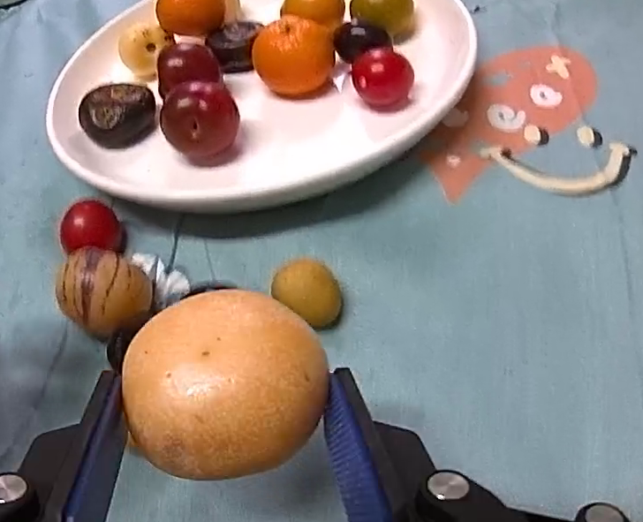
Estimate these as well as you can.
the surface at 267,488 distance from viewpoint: 7 inches
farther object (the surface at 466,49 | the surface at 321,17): the surface at 321,17
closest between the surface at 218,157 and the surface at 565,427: the surface at 565,427
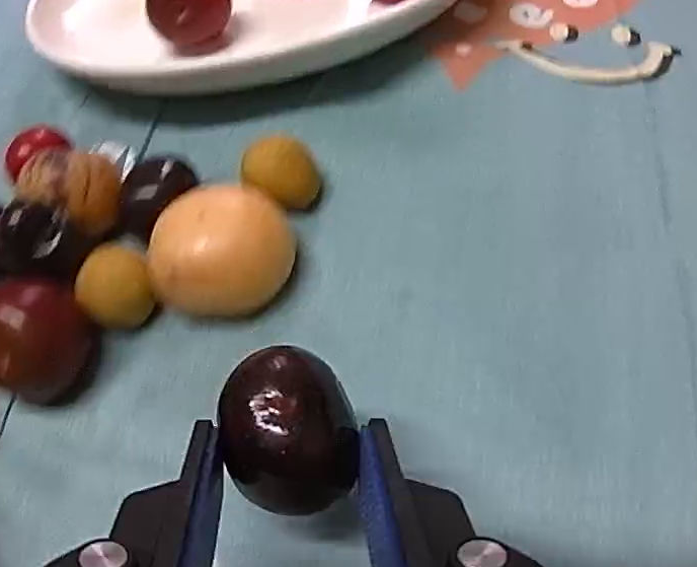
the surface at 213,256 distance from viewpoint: 7 inches
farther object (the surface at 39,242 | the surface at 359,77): the surface at 359,77
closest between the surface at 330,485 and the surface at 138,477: the surface at 330,485
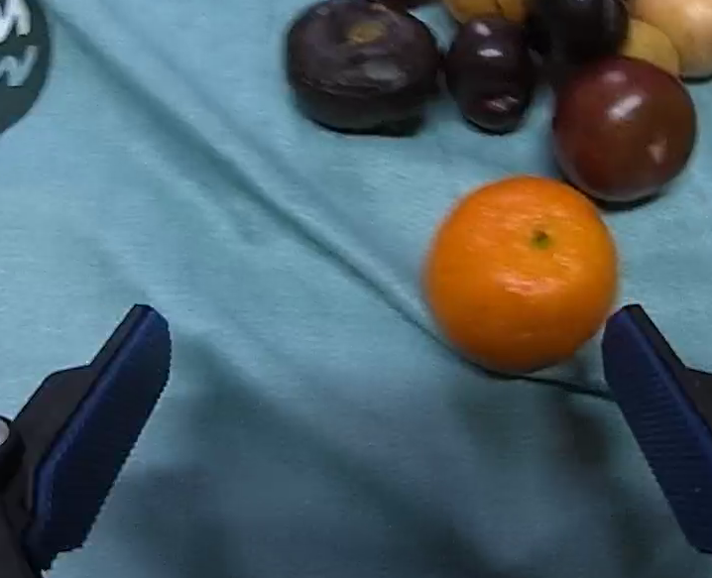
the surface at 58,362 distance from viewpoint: 6 inches
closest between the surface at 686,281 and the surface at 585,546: the surface at 585,546
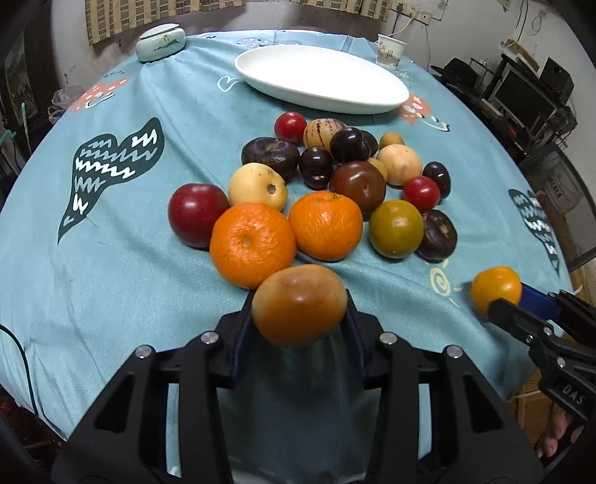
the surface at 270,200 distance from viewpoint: 5 inches
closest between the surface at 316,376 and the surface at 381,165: the surface at 316,376
